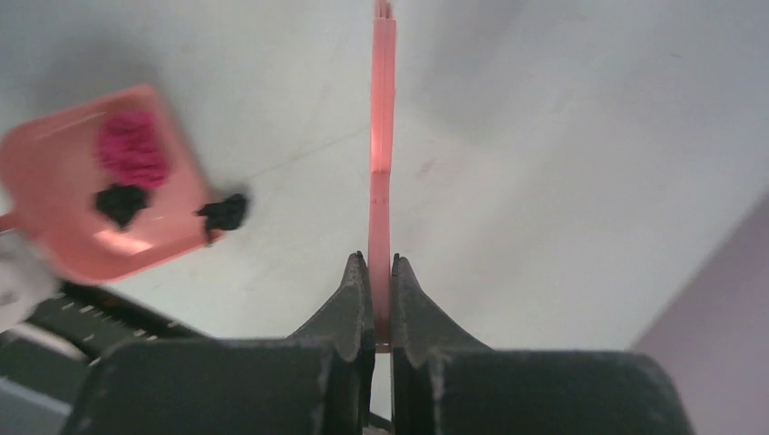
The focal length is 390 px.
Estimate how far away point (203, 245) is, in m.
0.369
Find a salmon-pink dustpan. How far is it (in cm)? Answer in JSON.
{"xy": [54, 177], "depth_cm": 33.2}
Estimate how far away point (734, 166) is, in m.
0.392
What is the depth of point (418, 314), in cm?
9.0
